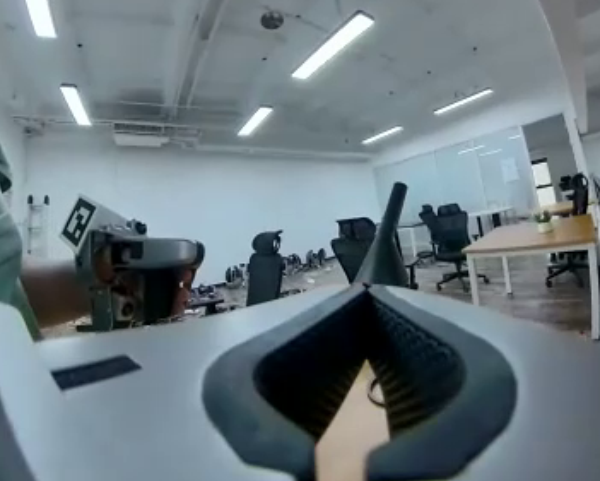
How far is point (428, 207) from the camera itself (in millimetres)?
4678

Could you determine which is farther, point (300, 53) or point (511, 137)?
point (511, 137)

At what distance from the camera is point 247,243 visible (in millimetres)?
5915

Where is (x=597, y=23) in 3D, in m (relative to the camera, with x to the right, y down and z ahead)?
(4.522, -3.123, 1.319)

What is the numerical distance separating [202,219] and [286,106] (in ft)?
9.82

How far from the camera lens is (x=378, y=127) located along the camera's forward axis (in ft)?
21.01

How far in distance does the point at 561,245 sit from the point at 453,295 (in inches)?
67.92

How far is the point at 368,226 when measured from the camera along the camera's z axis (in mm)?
1902

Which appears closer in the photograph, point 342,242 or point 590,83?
point 342,242

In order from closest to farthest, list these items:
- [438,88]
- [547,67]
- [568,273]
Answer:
[568,273] < [547,67] < [438,88]

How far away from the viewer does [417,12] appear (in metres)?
2.27

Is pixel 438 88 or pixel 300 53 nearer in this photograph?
pixel 300 53

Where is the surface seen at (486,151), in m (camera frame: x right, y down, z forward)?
(3.895, -1.724, 4.296)

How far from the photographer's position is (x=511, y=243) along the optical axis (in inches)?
62.45

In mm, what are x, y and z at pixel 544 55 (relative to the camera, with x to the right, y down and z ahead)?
(4519, -3282, 2600)

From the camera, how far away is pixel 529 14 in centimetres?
179.9

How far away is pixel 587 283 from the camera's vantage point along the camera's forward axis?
1663 mm

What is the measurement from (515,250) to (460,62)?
4.14 metres

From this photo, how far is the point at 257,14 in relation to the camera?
2.42 metres

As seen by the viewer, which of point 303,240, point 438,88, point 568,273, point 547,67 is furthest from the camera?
point 303,240

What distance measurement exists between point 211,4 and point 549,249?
150.12 inches

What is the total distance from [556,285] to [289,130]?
5.85 metres

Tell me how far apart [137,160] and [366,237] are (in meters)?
5.06
